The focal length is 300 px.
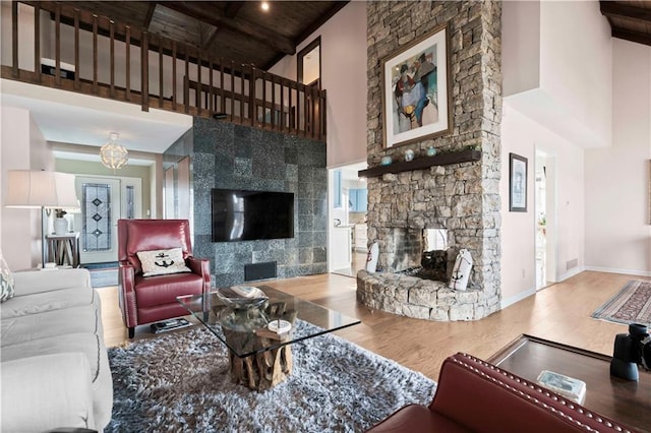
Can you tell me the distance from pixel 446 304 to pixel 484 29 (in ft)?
9.81

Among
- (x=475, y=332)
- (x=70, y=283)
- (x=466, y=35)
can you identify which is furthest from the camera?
(x=466, y=35)

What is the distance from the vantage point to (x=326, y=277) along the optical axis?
5426 mm

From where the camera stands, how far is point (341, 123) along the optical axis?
224 inches

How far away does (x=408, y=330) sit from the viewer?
2.86 metres

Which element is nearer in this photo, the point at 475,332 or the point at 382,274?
the point at 475,332

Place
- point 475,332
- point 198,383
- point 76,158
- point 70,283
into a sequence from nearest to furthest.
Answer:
point 198,383 < point 70,283 < point 475,332 < point 76,158

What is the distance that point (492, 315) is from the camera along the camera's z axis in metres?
3.31

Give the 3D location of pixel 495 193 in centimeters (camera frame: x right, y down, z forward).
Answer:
(195, -26, 346)

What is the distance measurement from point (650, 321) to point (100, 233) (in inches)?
382

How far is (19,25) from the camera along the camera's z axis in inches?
146

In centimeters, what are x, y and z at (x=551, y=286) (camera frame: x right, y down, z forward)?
(349, 107, 466)

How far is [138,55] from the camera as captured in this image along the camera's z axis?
6.72 metres

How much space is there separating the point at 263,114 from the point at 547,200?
5004 mm

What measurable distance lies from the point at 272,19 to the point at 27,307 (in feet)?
21.2

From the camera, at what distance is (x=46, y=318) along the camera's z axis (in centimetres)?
170

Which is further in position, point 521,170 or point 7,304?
point 521,170

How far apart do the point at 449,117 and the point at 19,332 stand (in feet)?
13.1

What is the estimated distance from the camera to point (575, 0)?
4145 millimetres

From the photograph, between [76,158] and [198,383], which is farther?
[76,158]

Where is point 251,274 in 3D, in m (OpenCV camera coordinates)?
(-1.22, 0.97, 5.01)

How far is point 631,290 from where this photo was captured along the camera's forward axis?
4.24 metres

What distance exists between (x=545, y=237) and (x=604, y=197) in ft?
6.04
